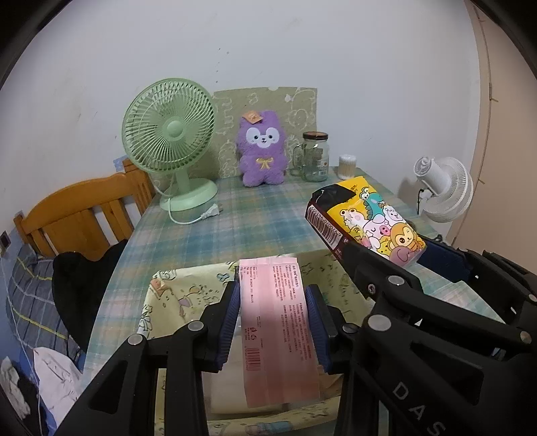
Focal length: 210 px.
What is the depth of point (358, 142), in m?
0.643
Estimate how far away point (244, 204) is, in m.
0.495
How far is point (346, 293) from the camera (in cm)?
17.5
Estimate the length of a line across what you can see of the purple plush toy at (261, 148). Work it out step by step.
Physical span ≈ 12.8 cm
Opposite edges: (238, 151), (284, 146)
Span in the image = sqrt((284 - 238)^2 + (151 - 146)^2) = 46 px
